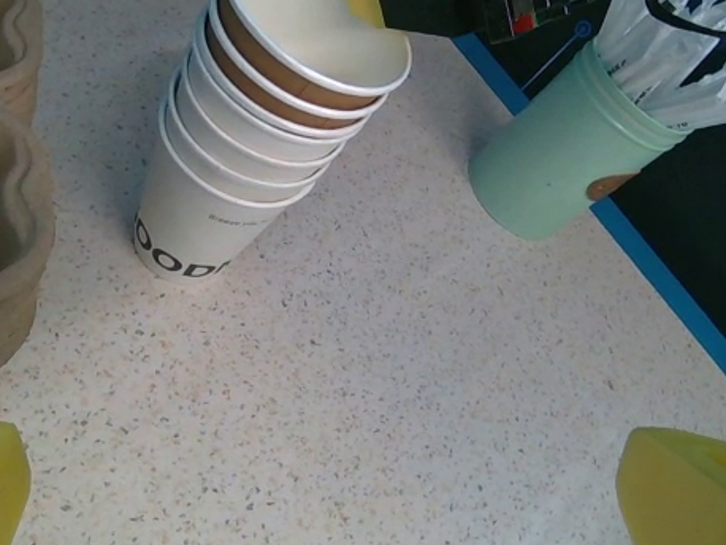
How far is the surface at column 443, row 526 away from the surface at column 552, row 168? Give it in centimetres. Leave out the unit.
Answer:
29.3
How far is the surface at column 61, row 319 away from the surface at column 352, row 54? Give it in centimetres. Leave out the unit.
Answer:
21.1
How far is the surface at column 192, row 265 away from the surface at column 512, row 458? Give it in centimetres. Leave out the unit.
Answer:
25.8
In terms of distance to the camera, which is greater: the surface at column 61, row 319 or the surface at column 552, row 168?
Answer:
surface at column 552, row 168
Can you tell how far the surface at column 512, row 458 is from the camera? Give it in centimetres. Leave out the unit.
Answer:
44.4
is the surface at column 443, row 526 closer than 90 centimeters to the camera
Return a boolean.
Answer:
true
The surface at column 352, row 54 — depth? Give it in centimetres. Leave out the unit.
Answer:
27.4
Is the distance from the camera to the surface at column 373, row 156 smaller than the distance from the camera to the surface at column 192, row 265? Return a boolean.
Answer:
false
